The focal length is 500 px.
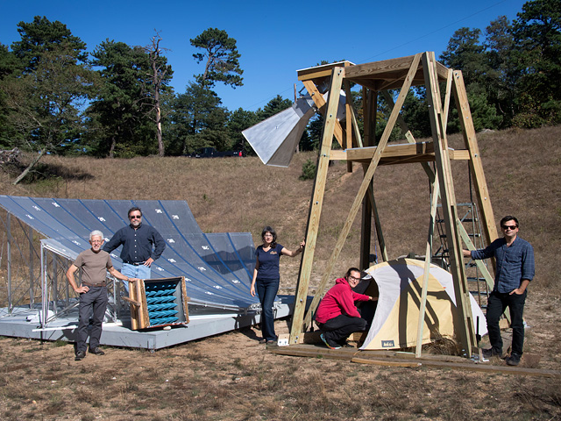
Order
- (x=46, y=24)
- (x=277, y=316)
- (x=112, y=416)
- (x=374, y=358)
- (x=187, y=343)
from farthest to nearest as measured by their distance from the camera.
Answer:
(x=46, y=24)
(x=277, y=316)
(x=187, y=343)
(x=374, y=358)
(x=112, y=416)

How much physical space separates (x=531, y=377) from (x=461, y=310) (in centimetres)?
108

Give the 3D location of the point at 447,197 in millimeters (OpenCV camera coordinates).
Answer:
(1928, -147, 5747)

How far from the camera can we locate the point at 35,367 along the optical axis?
5533mm

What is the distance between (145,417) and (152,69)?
39.5 m

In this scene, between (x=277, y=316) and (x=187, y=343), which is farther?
(x=277, y=316)

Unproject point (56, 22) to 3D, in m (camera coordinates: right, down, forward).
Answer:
(-20.54, -17.24, 45.19)

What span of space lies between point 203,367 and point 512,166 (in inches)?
755

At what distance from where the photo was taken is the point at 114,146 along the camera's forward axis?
42761 mm

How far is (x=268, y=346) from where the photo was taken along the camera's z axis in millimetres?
6331

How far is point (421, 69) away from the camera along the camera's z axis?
643 centimetres

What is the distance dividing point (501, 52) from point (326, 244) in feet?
131

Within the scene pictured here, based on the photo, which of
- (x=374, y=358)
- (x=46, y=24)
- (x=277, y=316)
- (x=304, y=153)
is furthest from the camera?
(x=46, y=24)

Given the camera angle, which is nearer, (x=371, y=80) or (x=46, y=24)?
(x=371, y=80)

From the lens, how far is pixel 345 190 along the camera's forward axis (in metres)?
24.5

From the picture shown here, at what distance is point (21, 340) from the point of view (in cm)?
692

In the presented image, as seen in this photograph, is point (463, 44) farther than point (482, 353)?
Yes

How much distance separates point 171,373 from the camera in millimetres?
5279

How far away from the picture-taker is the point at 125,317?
24.2 feet

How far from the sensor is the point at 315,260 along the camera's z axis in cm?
1667

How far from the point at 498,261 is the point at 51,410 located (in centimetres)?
462

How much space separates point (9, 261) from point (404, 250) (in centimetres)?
1260

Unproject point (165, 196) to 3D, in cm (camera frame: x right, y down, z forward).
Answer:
(-649, -76, 2783)
